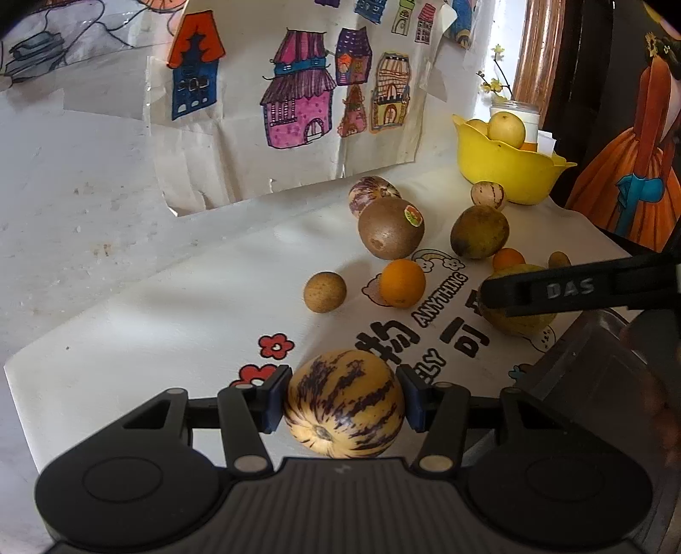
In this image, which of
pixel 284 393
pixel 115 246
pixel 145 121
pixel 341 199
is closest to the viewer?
pixel 284 393

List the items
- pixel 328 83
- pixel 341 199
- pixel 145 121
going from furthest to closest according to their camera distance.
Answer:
pixel 341 199 > pixel 328 83 > pixel 145 121

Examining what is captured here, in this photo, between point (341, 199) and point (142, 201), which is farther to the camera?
point (341, 199)

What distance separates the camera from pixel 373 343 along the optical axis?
8.00 inches

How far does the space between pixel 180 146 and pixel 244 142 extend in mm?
56

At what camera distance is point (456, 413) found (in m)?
0.081

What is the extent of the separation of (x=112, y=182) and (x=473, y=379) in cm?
27.9

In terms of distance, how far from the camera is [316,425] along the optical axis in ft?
0.361

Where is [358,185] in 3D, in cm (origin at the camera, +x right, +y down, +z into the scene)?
(1.5, -10.9, 30.0)

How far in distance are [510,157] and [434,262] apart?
23.3 cm

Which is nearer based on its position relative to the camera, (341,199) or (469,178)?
(341,199)

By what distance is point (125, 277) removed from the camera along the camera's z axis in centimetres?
20.6

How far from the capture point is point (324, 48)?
0.220 meters

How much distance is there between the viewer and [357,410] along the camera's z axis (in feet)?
0.350

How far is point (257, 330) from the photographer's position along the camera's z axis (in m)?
0.199

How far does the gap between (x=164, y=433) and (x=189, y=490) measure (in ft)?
0.078

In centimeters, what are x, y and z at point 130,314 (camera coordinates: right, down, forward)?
(-15.1, 1.4, 18.6)

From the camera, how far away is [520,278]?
0.151 m

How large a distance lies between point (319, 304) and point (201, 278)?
0.321ft

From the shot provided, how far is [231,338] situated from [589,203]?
979 mm

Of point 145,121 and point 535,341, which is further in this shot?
point 535,341

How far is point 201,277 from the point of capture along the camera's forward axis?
227mm

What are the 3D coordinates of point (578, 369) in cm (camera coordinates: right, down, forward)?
(19.1, 6.0, 19.9)
